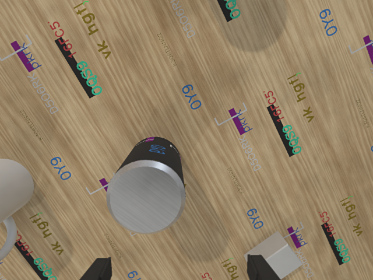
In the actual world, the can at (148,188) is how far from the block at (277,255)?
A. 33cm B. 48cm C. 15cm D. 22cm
D.
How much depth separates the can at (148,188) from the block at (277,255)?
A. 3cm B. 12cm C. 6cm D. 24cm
B.
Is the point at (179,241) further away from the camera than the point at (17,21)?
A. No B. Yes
B.
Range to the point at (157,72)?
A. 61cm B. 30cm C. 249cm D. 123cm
B.
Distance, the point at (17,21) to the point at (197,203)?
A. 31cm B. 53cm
A.
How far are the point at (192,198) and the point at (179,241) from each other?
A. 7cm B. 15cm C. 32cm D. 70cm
A.
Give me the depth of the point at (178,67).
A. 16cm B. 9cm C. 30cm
C.
